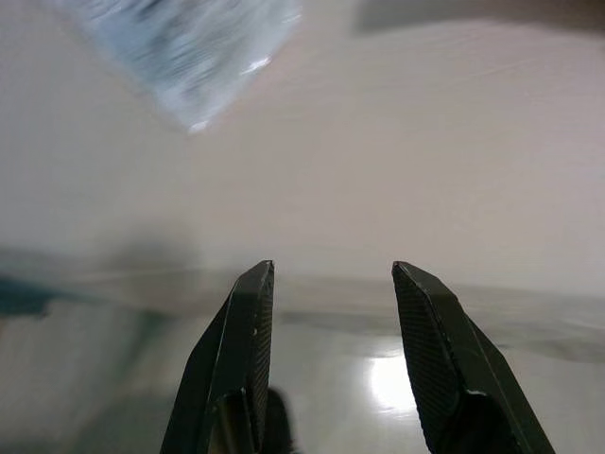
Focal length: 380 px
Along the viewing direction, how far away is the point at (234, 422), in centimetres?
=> Around 6.9cm.
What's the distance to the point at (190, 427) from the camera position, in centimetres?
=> Around 6.2cm.
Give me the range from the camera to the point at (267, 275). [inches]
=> Around 3.9in.
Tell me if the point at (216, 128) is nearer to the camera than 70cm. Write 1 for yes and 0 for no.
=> 1
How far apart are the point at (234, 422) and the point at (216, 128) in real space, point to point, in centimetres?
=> Around 29.7cm.
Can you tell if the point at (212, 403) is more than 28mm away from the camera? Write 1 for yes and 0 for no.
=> 1
